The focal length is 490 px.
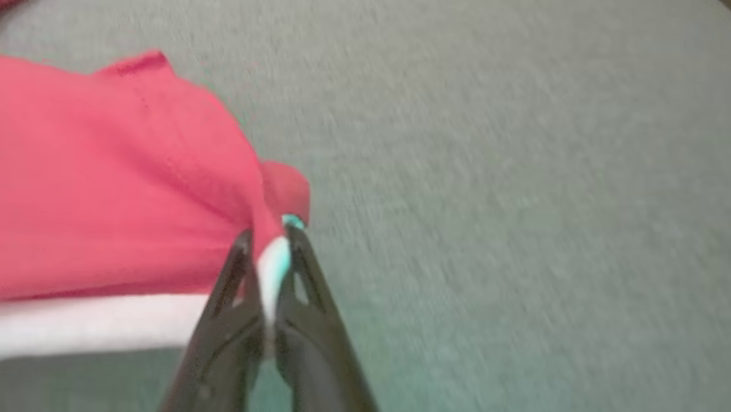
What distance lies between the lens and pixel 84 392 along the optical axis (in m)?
0.134

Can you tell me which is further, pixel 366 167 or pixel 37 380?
pixel 366 167

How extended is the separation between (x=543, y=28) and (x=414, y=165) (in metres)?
0.117

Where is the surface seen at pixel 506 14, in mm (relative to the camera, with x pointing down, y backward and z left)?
(-97, -266, -70)

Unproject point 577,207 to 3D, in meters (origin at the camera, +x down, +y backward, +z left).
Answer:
(0.001, -0.207, -0.080)

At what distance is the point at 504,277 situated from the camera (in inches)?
7.27

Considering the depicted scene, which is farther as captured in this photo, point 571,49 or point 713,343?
point 571,49

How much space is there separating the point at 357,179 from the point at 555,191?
0.078 metres

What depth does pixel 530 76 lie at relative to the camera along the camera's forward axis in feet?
0.790

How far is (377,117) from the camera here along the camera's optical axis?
210mm

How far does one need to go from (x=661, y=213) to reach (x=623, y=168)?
22 mm

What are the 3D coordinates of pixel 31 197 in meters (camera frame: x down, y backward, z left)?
(-0.003, -0.150, 0.114)

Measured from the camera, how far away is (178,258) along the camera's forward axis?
0.473ft

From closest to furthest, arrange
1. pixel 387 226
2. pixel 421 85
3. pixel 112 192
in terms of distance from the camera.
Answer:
pixel 112 192, pixel 387 226, pixel 421 85

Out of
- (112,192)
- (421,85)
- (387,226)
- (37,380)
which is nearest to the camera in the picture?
(37,380)

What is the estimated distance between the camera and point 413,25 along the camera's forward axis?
24.8 cm

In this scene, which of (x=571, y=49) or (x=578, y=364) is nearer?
(x=578, y=364)

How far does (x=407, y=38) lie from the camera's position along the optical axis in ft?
0.793

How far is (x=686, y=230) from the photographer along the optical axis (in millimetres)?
214

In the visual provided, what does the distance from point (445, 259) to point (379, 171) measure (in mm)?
42

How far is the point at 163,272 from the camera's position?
0.143 m

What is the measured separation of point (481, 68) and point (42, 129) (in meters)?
0.190

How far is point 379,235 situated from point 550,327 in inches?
2.51
